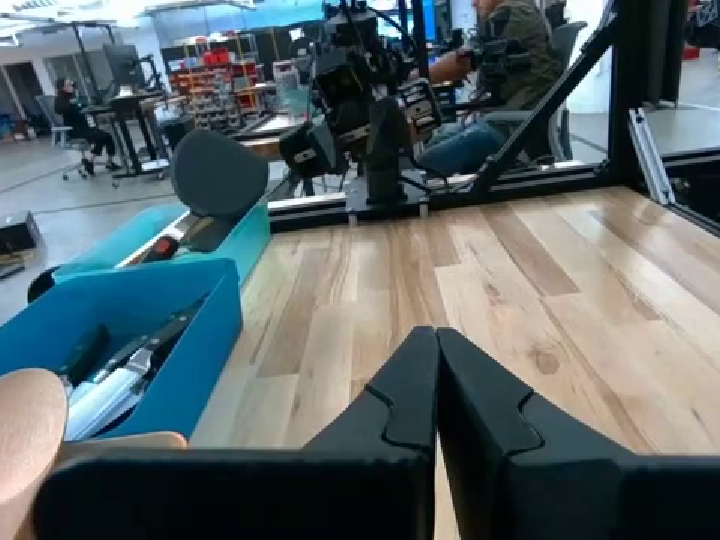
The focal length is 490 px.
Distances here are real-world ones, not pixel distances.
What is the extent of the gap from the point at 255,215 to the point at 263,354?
297mm

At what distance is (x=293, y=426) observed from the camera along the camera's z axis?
345 mm

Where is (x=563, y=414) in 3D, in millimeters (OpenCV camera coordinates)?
(28, 20, 65)

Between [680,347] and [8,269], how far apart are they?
4.335m

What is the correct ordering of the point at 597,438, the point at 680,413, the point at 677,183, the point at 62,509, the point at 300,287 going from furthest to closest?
the point at 677,183, the point at 300,287, the point at 680,413, the point at 597,438, the point at 62,509

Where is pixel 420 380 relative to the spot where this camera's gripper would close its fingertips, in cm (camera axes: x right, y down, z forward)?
(-0.7, -0.2, -3.1)

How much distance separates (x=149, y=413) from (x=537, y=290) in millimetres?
344

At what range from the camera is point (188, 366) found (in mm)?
376

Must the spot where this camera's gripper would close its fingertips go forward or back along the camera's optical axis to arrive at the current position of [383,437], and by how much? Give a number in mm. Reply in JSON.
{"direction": "back", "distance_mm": 47}

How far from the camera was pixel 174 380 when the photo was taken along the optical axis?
35.3 centimetres

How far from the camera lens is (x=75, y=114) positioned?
14.523 ft

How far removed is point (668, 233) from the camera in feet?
1.709

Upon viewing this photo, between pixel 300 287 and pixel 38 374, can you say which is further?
pixel 300 287

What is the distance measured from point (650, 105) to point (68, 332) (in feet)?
2.647

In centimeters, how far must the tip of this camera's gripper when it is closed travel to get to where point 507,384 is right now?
3.4

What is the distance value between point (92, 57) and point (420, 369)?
503.2cm

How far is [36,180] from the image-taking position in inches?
192.10

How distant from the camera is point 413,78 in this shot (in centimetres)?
56.0

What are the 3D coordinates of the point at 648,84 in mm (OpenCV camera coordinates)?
(419, -269, 677)

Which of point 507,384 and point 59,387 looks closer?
point 507,384

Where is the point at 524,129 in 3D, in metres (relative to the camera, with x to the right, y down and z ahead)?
(0.248, -0.211, 0.717)

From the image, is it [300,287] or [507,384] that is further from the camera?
[300,287]

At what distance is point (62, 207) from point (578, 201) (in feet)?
15.802

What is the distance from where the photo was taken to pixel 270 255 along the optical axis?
67.4 cm

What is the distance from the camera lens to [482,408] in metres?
0.068

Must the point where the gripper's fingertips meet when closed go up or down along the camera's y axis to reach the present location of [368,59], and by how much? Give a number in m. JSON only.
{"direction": "up", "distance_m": 0.258}

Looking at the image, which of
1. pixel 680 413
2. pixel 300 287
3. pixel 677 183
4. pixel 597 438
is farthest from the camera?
pixel 677 183
